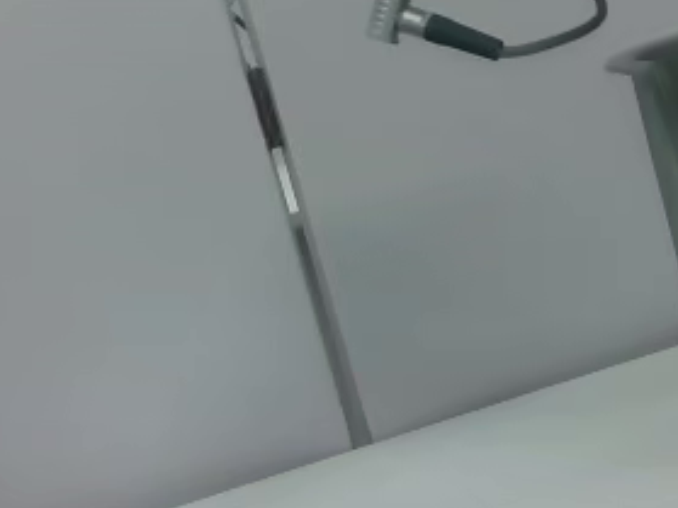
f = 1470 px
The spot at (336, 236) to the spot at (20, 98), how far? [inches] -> 7.1 in
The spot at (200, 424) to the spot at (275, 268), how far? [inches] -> 3.8 in
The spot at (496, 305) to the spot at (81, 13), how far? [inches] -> 10.7 in
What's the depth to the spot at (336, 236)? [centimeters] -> 79.2 cm
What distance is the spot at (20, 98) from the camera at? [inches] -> 29.8 in
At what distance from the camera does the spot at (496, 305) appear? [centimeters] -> 81.1 cm
